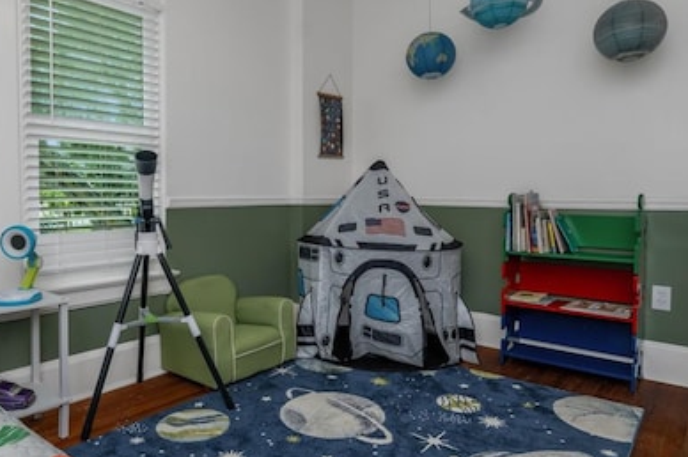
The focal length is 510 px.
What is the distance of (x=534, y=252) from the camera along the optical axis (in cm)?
332

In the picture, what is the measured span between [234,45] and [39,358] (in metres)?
2.22

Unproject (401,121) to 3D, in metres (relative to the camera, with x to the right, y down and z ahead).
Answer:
(0.44, -0.86, 4.04)

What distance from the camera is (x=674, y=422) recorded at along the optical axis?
8.74ft

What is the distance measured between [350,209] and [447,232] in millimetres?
731

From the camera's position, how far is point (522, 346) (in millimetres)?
3435

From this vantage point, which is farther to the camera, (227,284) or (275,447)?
(227,284)

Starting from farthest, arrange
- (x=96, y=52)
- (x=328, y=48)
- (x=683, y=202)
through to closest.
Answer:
1. (x=328, y=48)
2. (x=683, y=202)
3. (x=96, y=52)

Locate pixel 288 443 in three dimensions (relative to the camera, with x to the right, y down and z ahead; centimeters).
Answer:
(-25, 91, 217)

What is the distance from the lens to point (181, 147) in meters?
2.97

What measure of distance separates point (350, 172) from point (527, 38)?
163 cm

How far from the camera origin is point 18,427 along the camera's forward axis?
105 cm

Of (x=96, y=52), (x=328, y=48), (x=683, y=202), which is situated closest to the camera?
(x=96, y=52)

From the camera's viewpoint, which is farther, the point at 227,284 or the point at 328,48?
the point at 328,48

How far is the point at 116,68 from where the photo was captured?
2.63 meters

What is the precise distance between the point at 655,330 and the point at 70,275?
10.9 feet

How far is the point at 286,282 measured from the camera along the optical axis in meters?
3.87

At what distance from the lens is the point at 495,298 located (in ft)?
12.2

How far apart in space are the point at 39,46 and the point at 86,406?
1.83m

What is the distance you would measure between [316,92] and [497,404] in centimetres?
245

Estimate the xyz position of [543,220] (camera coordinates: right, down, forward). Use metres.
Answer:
(1.22, -0.06, 3.33)

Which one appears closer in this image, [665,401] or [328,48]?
[665,401]

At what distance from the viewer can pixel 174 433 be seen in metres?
2.20
